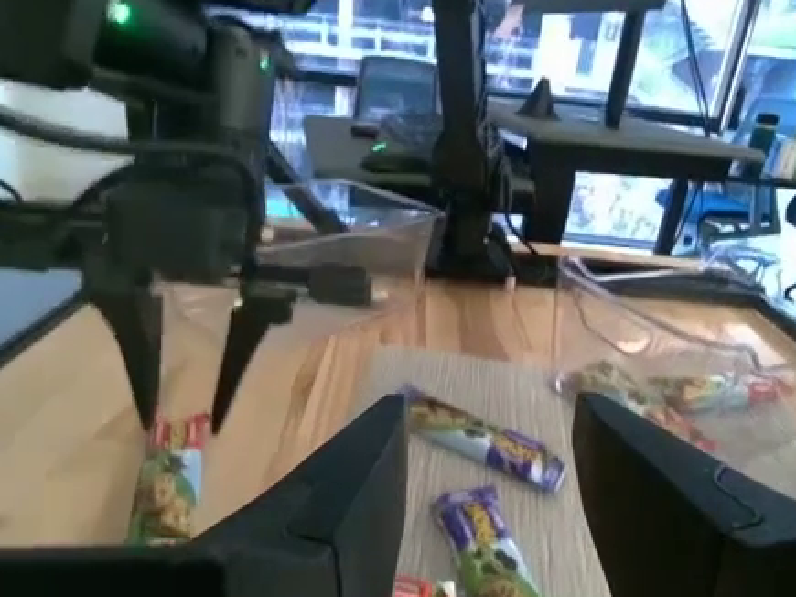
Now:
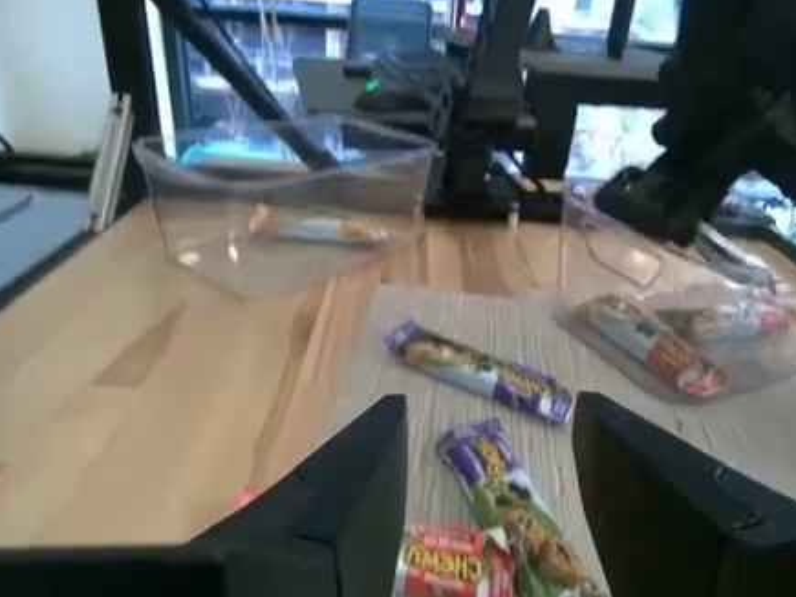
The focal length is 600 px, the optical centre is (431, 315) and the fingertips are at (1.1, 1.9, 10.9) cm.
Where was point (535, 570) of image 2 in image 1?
out of view
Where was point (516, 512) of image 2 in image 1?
[499, 582]
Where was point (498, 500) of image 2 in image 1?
[484, 568]
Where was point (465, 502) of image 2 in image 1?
[453, 566]
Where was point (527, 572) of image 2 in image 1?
out of view
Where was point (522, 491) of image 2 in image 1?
[508, 560]
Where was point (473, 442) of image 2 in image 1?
[465, 506]
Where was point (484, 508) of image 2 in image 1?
[469, 574]
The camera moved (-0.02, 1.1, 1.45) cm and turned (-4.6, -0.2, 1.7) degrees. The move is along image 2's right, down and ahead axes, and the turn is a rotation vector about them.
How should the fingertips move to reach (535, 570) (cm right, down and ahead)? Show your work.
Same point in image 1: out of view, so can't triangulate
Depth: about 25.8 cm
Right of the camera = (x - centre x) * depth / focal length = (535 - 431) * 25.8 / 600 = 4.5 cm
Down from the camera = (y - centre y) * depth / focal length = (570 - 315) * 25.8 / 600 = 11.0 cm
From the fingertips = (right, down, depth) - fingertips = (4.5, 11.0, 25.8) - (1.1, 1.9, 10.9) = (3.4, 9.1, 14.9) cm
Between the fingers? no
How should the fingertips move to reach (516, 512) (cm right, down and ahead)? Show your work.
Same point in image 1: (499, 582)
Lens distortion: small, but the point shifts too little to triangulate reliably
Depth: about 28.4 cm
Right of the camera = (x - centre x) * depth / focal length = (516 - 431) * 28.4 / 600 = 4.0 cm
Down from the camera = (y - centre y) * depth / focal length = (512 - 315) * 28.4 / 600 = 9.3 cm
From the fingertips = (right, down, depth) - fingertips = (4.0, 9.3, 28.4) - (1.1, 1.9, 10.9) = (2.9, 7.4, 17.5) cm
Between the fingers? no
